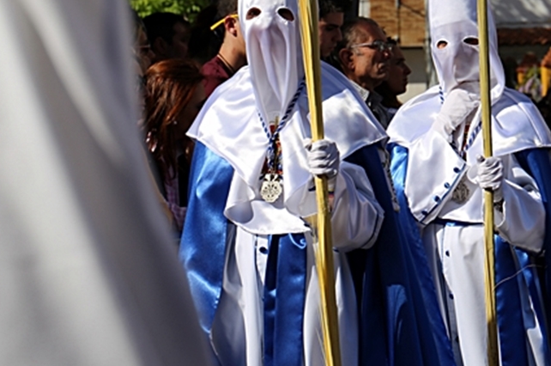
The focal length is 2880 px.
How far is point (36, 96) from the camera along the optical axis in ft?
7.57

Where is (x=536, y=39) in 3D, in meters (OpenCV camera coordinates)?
(4.33, -2.37, 47.55)

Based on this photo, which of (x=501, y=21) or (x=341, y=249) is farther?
(x=501, y=21)

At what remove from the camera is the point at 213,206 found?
8.80 metres

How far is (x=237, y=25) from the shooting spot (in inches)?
376

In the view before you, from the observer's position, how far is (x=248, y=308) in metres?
8.74

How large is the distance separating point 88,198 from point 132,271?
0.33ft

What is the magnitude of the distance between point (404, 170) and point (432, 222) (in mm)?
222

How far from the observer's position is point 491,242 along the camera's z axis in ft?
30.8

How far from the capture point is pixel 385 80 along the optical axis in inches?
502

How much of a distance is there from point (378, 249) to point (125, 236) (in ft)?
21.4

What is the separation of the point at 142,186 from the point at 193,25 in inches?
391

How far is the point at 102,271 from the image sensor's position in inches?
93.0

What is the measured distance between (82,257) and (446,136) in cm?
821

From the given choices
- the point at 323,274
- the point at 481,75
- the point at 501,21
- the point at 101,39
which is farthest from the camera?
the point at 501,21

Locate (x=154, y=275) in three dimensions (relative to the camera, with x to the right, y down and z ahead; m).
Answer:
(-0.10, 0.08, 2.47)

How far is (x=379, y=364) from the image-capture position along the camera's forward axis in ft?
28.9

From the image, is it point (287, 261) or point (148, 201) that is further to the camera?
point (287, 261)

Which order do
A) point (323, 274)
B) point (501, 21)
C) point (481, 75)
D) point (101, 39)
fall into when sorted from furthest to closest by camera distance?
1. point (501, 21)
2. point (481, 75)
3. point (323, 274)
4. point (101, 39)

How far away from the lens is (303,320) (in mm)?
8545

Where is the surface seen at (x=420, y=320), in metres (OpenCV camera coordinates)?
(0.45, 0.43, 9.02)

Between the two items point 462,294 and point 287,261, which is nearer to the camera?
point 287,261

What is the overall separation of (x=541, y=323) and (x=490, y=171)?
95 cm
